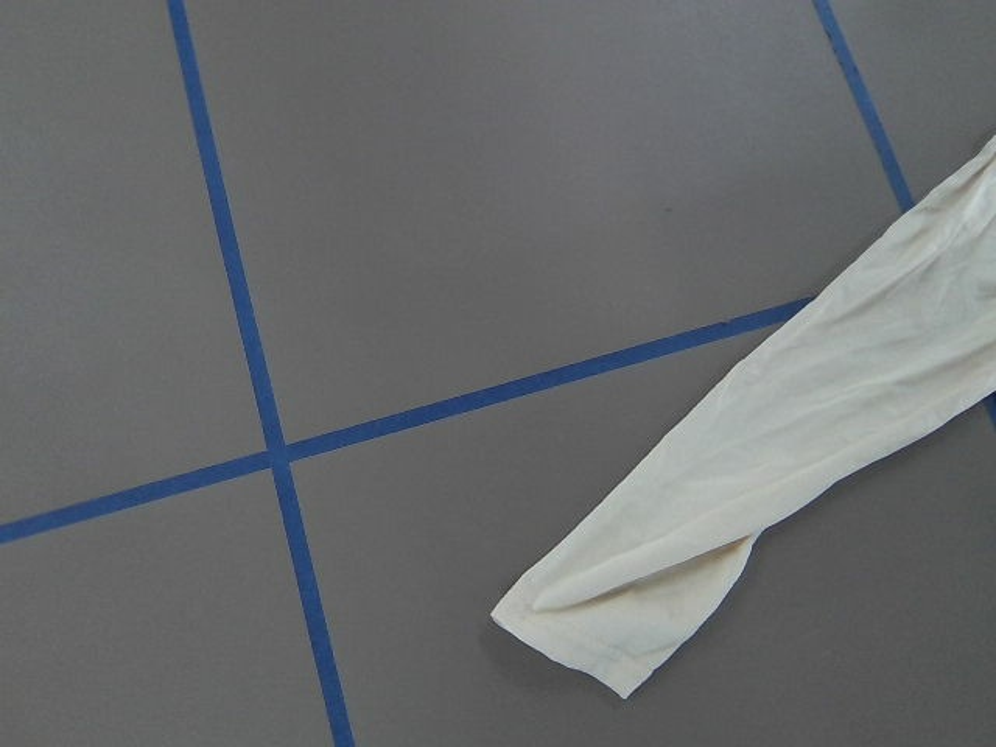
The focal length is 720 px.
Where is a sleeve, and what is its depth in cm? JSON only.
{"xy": [887, 357], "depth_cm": 41.7}
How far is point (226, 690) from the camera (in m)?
0.373
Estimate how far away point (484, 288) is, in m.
0.422
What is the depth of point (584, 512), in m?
0.398
